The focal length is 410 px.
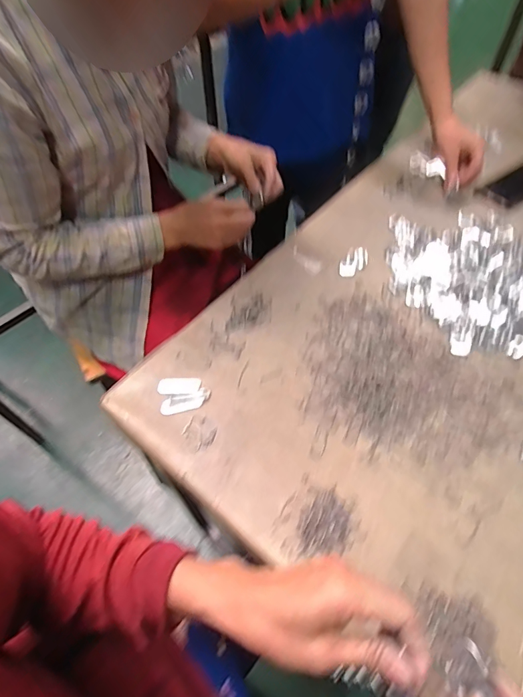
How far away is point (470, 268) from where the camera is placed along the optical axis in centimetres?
64.4

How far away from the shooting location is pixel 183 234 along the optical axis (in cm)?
58.2

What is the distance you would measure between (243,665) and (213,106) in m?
1.751

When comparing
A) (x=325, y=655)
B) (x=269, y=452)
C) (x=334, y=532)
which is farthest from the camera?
(x=269, y=452)

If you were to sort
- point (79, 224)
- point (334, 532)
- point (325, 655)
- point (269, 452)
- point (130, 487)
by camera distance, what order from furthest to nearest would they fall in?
point (130, 487) > point (79, 224) > point (269, 452) > point (334, 532) > point (325, 655)

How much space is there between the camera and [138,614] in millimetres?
277

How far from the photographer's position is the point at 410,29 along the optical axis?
0.753m

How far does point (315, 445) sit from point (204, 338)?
0.219 meters

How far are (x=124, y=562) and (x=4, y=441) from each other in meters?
1.316

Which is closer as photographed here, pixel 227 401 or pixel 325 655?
pixel 325 655

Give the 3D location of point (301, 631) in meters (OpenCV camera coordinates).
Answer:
(0.024, 0.167, 0.240)

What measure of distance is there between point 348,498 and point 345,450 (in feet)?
0.188

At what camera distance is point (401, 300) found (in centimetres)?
63.0

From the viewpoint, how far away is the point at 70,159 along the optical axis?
0.525 metres

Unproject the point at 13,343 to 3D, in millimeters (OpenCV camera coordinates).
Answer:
(-965, -20, 1587)

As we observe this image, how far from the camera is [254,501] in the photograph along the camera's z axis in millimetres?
465

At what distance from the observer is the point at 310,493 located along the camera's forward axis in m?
0.463

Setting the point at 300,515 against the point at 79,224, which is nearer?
the point at 300,515

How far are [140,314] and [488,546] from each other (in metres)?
0.567

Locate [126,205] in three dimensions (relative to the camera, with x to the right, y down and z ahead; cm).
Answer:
(-20.6, -21.9, 62.4)

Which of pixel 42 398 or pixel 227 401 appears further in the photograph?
pixel 42 398

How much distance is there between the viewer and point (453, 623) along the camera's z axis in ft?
1.267

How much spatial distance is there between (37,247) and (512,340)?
66.9cm
